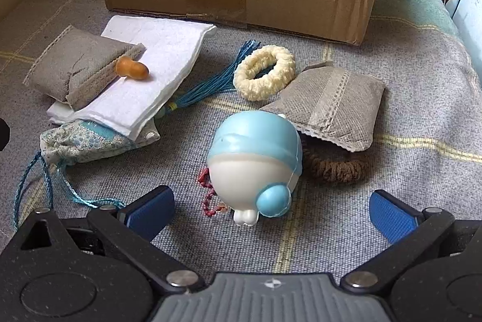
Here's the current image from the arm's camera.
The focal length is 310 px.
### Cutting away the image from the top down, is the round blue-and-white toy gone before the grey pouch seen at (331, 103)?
no

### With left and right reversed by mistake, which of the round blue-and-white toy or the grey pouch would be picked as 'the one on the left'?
the grey pouch

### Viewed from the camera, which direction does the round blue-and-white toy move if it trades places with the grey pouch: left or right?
right

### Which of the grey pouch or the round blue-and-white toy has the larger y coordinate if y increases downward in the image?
the round blue-and-white toy

